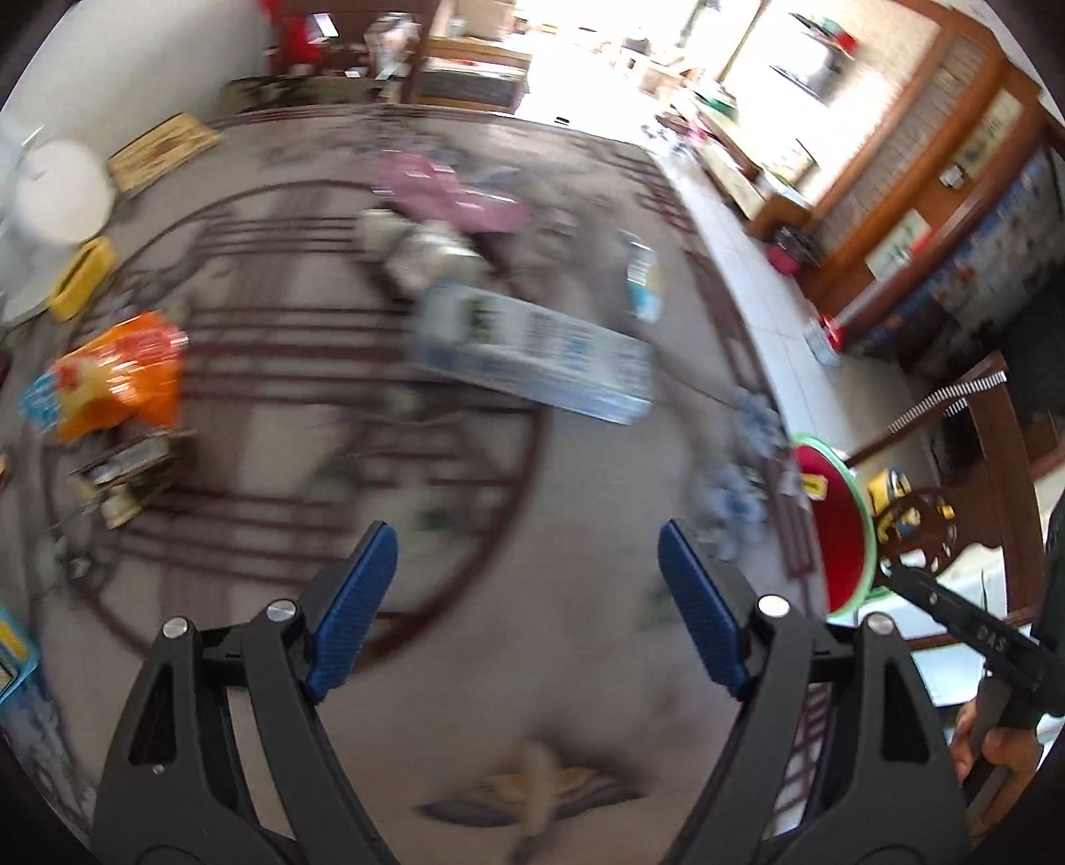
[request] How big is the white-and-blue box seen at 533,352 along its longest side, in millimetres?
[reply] Roughly 155 millimetres
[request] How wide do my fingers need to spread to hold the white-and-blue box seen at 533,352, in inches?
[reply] Roughly 2.4 inches
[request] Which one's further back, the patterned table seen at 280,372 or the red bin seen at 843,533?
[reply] The red bin
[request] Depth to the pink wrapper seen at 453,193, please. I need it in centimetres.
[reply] Roughly 29.7 centimetres
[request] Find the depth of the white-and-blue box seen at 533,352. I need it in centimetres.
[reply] Roughly 24.1 centimetres
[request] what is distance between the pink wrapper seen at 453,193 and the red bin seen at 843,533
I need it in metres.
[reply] Roughly 0.643 metres
